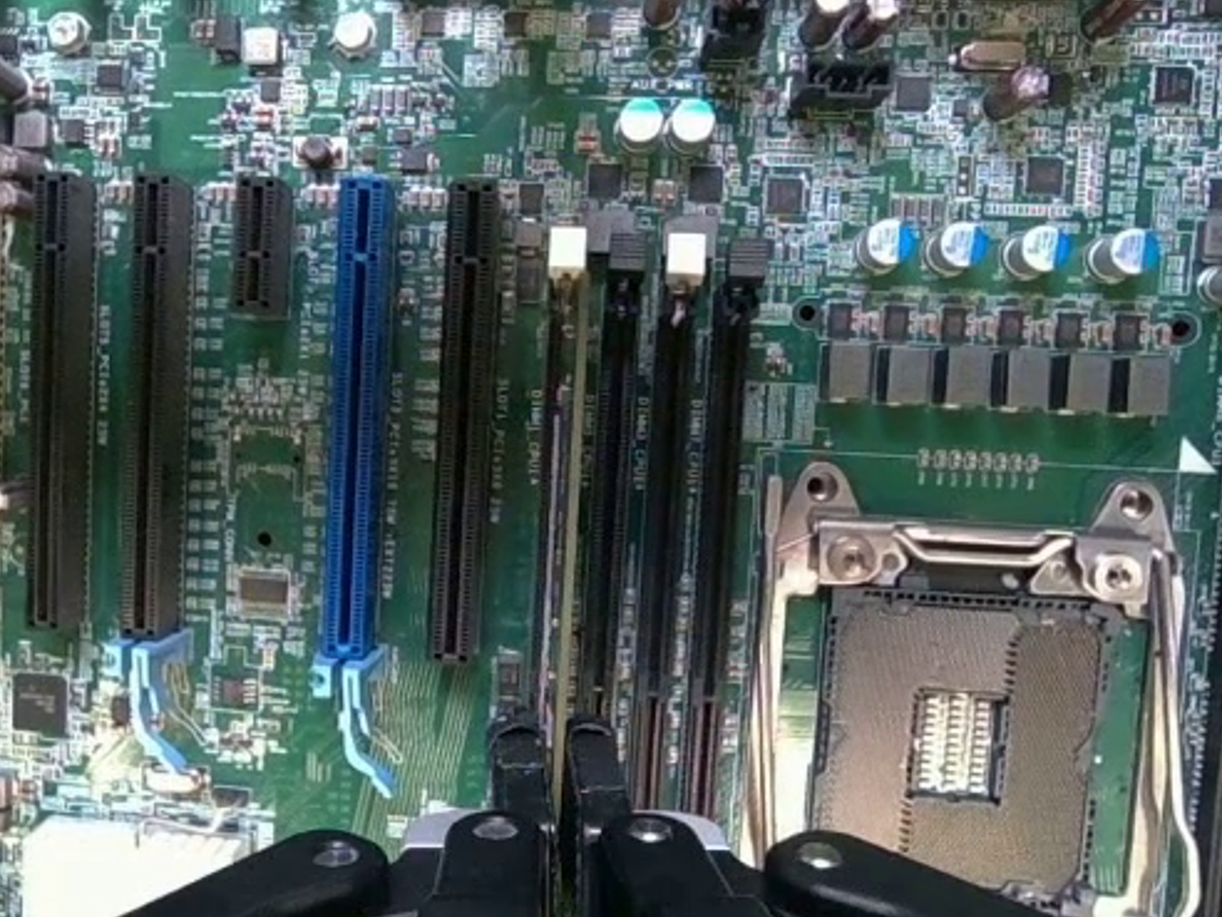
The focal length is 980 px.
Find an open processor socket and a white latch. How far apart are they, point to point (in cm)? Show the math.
Open processor socket: at (959, 699), depth ≈ 18.1 cm
White latch: at (570, 249), depth ≈ 16.9 cm
Difference in the image plane ≈ 11.0 cm
Depth difference = 18.1 - 16.9 = 1.2 cm
Total distance = √(difference in the image plane² + depth difference²) = √(11.0² + 1.2²) = 11.1 cm
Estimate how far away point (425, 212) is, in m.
0.19
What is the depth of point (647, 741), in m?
0.19
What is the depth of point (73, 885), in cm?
19.5
